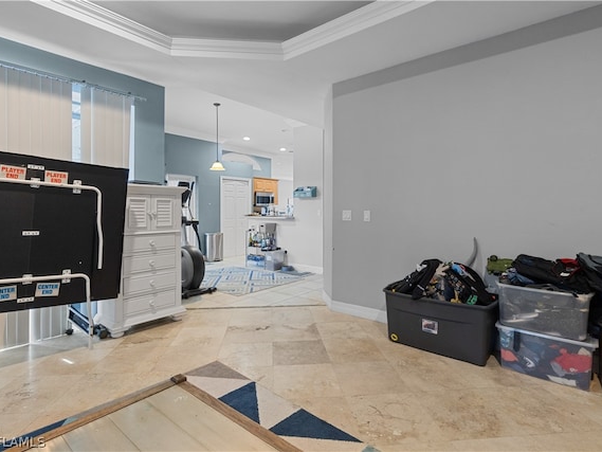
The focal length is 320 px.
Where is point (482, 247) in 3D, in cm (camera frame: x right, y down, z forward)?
(152, 18, 261)

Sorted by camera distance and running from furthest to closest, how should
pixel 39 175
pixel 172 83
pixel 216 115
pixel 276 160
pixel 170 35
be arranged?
pixel 276 160 → pixel 216 115 → pixel 172 83 → pixel 170 35 → pixel 39 175

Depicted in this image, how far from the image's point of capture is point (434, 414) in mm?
1737

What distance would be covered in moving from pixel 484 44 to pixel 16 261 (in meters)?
3.80

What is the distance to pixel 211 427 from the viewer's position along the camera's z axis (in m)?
1.32

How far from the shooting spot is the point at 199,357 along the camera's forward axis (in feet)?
8.07

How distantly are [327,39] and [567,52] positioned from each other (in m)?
1.78

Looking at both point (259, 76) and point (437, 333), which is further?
point (259, 76)

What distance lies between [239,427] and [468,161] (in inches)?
101

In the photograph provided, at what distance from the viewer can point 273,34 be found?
3031mm

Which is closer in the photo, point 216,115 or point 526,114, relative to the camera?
point 526,114

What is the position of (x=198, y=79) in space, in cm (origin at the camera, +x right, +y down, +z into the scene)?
(-115, -163, 358)

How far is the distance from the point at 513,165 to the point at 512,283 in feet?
3.04

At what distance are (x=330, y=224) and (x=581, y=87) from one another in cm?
241

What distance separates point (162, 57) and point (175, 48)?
0.17 meters

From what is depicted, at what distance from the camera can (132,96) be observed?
339 cm

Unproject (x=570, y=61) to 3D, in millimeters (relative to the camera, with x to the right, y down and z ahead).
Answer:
(1927, -1170, 2211)

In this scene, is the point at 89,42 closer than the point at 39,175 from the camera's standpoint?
No

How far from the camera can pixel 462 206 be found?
270cm

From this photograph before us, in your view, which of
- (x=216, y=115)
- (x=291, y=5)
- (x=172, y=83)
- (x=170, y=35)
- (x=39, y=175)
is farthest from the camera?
(x=216, y=115)

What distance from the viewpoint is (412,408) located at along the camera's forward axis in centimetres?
179

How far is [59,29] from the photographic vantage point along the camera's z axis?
258 centimetres

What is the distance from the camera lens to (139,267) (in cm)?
289
